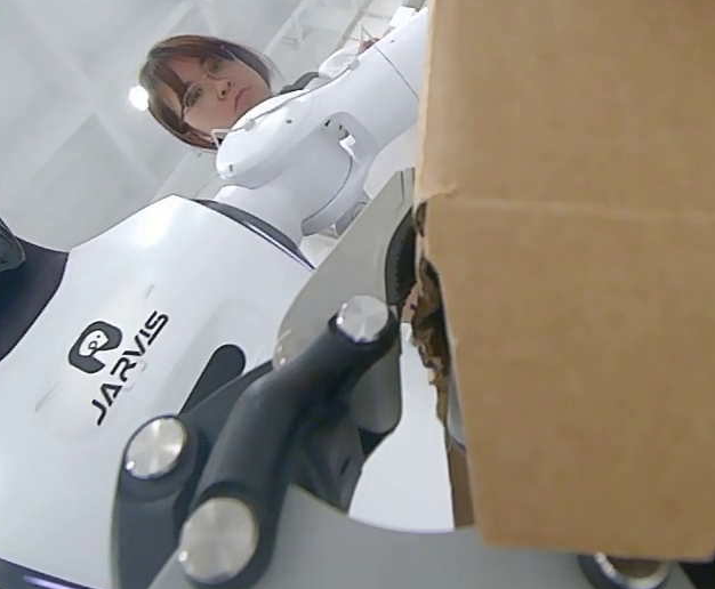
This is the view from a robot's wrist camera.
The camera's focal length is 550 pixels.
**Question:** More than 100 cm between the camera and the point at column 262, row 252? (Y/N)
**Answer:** N.

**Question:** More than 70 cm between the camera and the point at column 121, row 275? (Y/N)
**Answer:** N.

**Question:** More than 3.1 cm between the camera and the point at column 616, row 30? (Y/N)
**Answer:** Y.

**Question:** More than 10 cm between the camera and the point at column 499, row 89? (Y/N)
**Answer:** N.

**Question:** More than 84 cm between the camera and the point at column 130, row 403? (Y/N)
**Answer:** N.

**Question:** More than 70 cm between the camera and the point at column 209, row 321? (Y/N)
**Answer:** N.

